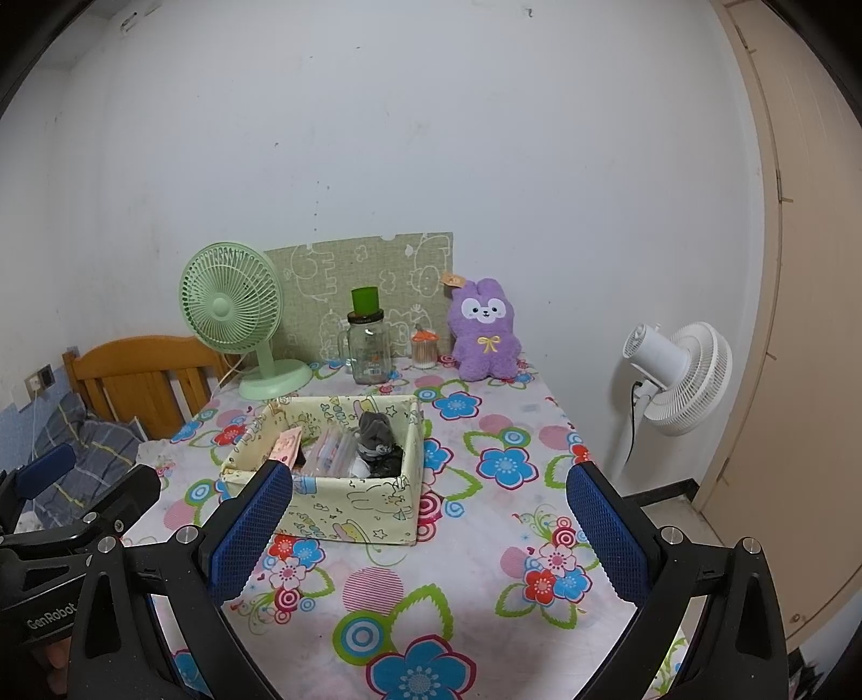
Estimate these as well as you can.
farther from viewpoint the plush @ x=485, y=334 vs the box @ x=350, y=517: plush
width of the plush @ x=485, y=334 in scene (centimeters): 12.3
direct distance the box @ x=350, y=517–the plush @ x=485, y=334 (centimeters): 44.6
